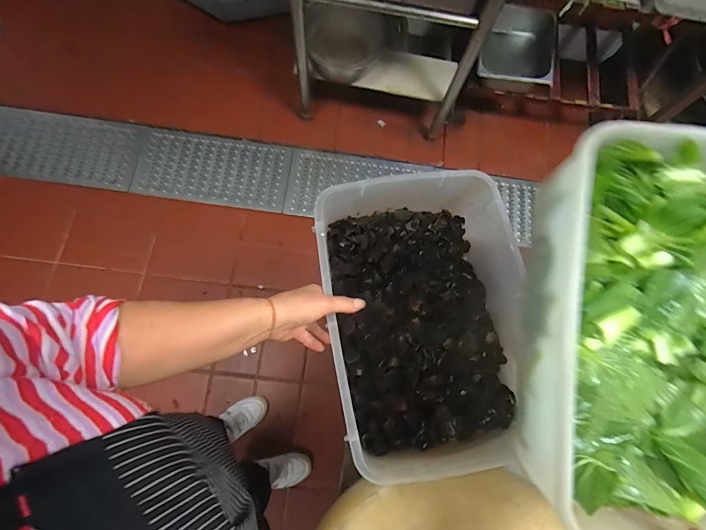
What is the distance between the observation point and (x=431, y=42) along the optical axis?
1581mm

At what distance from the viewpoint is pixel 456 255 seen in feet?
1.926

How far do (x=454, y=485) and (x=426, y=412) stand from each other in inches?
3.52

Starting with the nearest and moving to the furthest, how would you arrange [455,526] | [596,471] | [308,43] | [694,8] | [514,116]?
[596,471] < [455,526] < [694,8] < [308,43] < [514,116]

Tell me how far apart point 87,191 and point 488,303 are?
1413mm

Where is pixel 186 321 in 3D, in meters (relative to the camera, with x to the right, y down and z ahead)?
(-0.160, 0.054, 0.359)

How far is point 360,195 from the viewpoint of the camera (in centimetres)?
52.2

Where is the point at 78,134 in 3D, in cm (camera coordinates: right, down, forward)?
(-100.4, -47.6, 136.1)

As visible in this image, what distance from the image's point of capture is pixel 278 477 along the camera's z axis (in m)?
1.079

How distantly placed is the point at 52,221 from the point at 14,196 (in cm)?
16.2

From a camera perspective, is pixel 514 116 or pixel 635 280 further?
pixel 514 116

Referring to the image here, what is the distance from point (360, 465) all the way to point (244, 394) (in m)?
0.903

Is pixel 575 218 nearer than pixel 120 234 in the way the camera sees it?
Yes

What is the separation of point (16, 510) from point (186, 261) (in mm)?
1282

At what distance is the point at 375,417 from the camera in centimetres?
48.3

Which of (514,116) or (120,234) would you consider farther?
(514,116)

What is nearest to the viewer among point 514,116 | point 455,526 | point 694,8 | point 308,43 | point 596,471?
point 596,471

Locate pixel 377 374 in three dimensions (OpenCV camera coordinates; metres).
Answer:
(0.032, 0.147, 0.501)

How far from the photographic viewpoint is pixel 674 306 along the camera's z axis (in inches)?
12.91

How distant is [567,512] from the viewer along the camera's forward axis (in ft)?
0.855

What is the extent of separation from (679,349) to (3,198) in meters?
1.839

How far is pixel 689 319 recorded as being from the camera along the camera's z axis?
0.328 m

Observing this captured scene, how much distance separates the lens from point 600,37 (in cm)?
154.0
